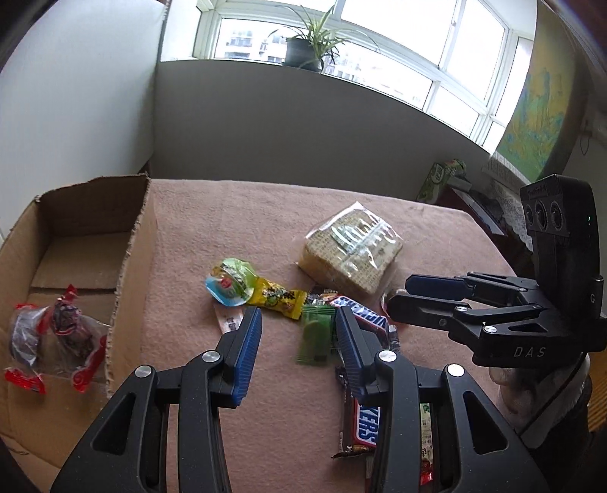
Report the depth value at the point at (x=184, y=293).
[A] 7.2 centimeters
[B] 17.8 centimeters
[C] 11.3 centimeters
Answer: B
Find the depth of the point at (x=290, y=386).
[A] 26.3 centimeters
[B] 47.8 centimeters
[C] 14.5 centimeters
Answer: C
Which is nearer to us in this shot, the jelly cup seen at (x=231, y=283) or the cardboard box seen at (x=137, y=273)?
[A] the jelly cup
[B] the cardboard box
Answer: B
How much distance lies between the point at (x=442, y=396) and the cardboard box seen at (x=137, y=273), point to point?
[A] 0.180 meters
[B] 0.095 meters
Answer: A
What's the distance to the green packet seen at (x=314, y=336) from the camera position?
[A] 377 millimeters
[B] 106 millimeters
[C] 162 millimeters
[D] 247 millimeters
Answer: C
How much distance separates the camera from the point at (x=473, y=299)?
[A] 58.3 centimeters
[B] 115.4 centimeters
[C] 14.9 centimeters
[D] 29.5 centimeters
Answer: C
